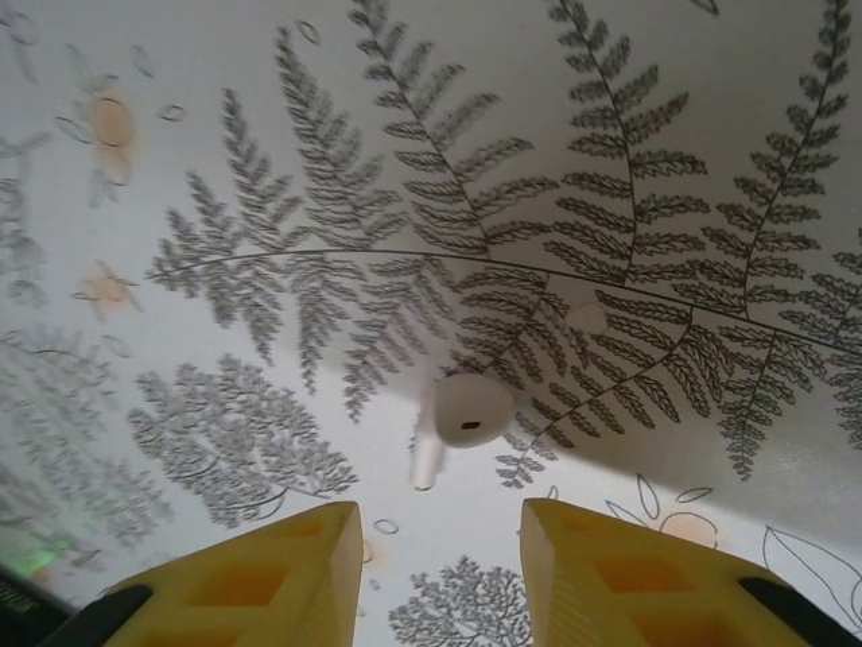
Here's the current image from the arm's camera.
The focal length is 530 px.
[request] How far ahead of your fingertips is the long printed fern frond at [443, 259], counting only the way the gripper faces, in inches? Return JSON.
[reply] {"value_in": 1.2}
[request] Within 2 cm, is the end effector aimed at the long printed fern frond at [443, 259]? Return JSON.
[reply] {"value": false}
